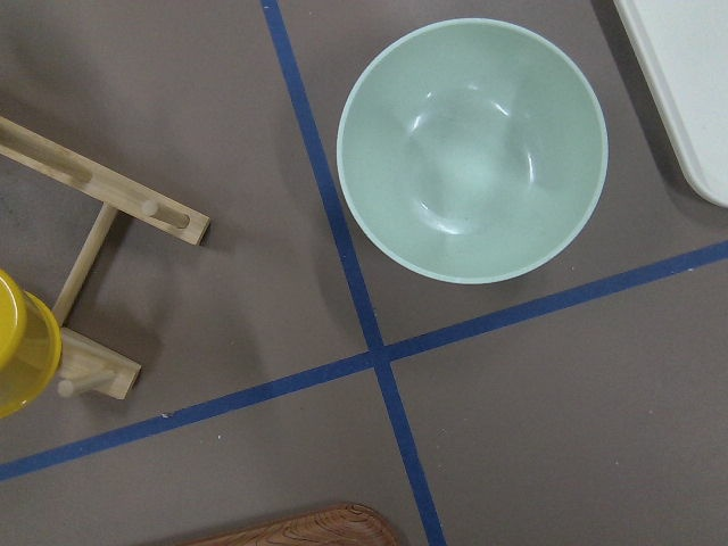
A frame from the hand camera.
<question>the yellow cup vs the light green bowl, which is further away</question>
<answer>The light green bowl.</answer>
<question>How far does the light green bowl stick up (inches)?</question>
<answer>About 2 in.</answer>
